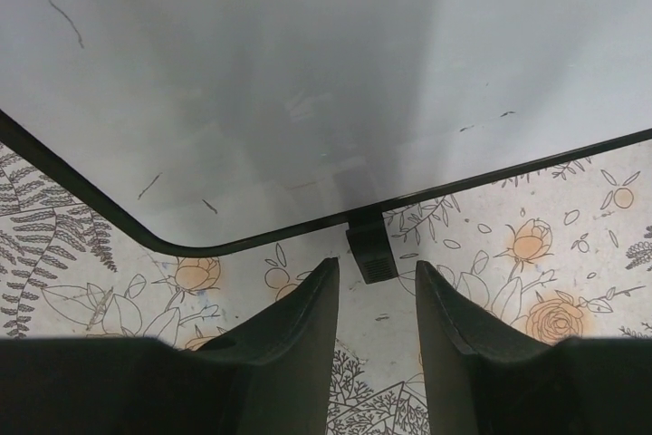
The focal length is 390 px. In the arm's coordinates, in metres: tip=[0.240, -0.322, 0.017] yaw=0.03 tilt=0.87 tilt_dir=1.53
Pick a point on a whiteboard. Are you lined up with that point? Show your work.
Whiteboard: at (256, 115)
Spot straight below the gripper: (379, 270)
Error right in the image ≈ -0.033 m
Error up in the image ≈ 0.044 m
Image right, in the arm's axes = (cos(yaw), sin(yaw)) = (cos(0.03), sin(0.03)) = (1.000, 0.030)
Image up, in the arm's axes = (-sin(yaw), cos(yaw)) = (-0.030, 1.000)
Move = error right * image right + error up * image up = -0.033 * (1.000, 0.030) + 0.044 * (-0.030, 1.000) = (-0.034, 0.043) m
Target = tip + move = (0.240, -0.322) + (-0.034, 0.043) = (0.206, -0.279) m
Length of the move = sqrt((-0.034)^2 + 0.043^2) = 0.055 m
Lined up (within 0.02 m)? 0.055 >= 0.02, so no
